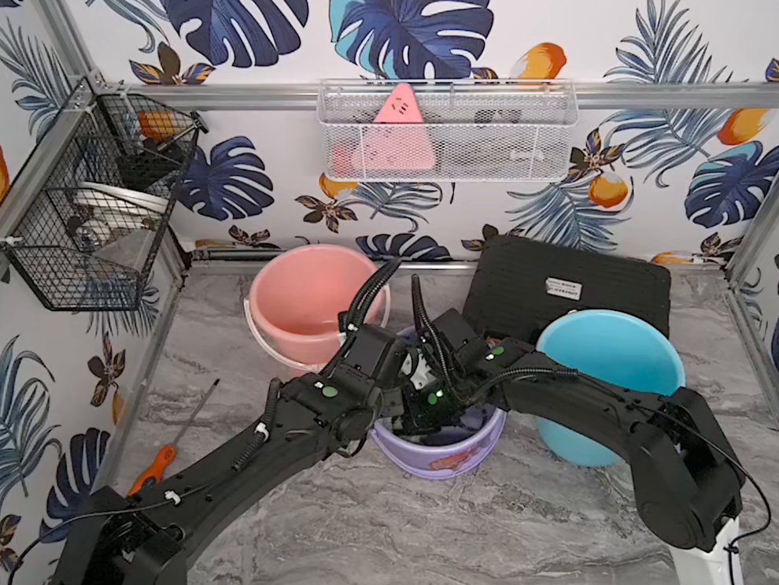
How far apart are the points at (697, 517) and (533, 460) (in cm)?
44.4
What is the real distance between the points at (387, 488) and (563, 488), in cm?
28.0
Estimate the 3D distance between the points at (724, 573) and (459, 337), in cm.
38.5
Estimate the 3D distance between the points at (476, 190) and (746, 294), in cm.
63.2
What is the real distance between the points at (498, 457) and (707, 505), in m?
0.45
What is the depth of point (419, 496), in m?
0.92
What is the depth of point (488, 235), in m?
1.21
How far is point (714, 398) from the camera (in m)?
1.05
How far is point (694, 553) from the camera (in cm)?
54.1
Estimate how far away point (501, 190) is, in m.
1.13
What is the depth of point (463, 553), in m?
0.87
